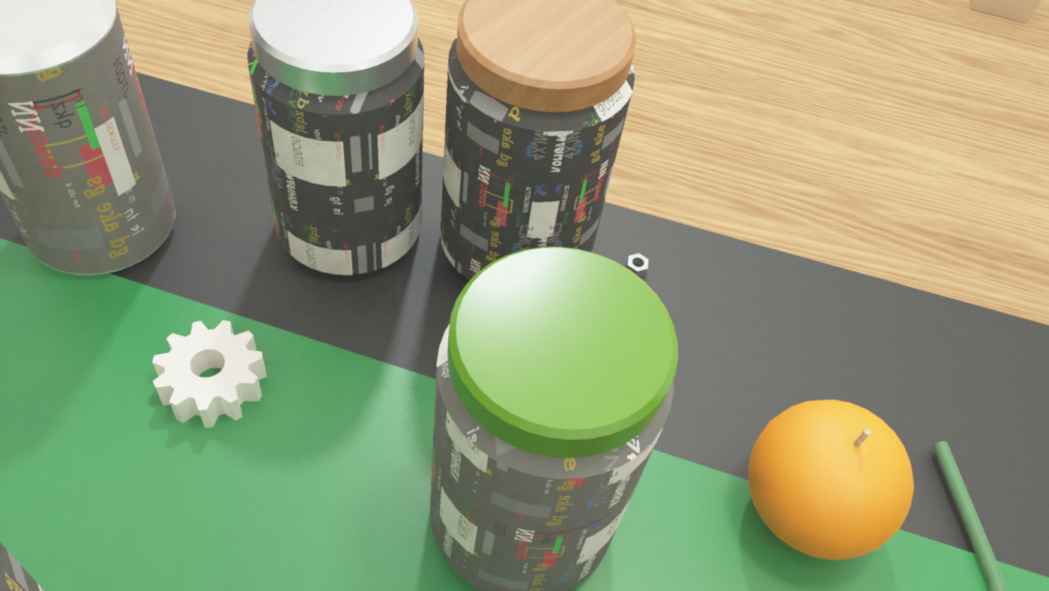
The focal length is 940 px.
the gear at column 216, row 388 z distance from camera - 14.8 in
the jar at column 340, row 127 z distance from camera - 14.1 in
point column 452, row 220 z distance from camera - 16.4 in
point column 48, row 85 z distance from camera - 13.1 in
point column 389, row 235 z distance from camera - 16.5 in
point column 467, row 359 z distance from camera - 10.3 in
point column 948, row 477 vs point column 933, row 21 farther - point column 933, row 21
